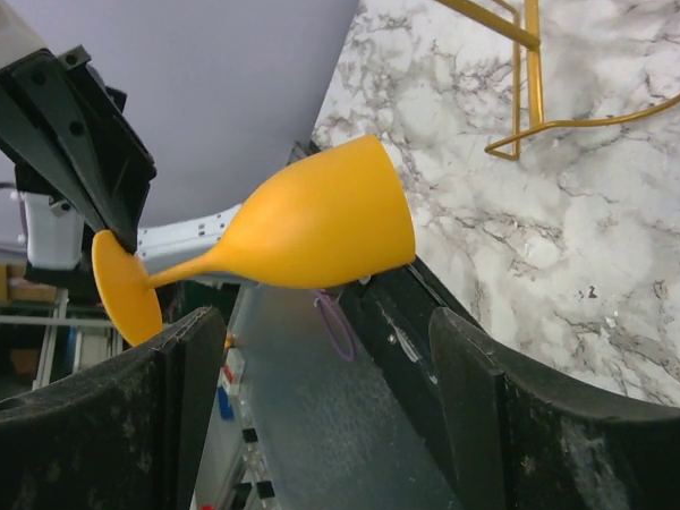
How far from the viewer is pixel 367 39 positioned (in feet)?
2.229

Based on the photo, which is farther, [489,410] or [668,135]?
[668,135]

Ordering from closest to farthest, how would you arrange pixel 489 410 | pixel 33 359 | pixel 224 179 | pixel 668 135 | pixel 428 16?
pixel 489 410 < pixel 668 135 < pixel 428 16 < pixel 224 179 < pixel 33 359

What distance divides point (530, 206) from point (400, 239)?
0.218 metres

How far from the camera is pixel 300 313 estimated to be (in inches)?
30.19

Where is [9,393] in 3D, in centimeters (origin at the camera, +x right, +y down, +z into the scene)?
(-169.2, 71.1, 225.3)

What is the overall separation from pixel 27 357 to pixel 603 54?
281.6 centimetres

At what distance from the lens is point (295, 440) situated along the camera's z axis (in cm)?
73.3

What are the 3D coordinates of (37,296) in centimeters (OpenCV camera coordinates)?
(-151.0, 20.7, 220.2)

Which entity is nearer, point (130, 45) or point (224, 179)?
point (130, 45)

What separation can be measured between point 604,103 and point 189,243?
47.7 cm

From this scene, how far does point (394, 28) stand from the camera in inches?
24.40

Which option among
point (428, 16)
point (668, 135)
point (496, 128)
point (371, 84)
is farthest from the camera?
point (371, 84)

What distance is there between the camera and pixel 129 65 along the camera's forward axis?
69.2 cm

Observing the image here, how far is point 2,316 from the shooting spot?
88.40 inches

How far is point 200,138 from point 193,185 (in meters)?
0.092

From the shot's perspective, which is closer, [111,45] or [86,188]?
[86,188]

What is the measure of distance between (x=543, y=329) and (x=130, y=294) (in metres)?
0.317

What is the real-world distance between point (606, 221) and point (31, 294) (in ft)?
8.346

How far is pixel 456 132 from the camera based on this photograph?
489 millimetres

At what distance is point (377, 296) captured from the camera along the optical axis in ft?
1.895

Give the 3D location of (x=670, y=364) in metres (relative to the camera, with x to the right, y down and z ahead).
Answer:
(0.219, 0.073, 0.290)

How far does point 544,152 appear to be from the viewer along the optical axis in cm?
39.1
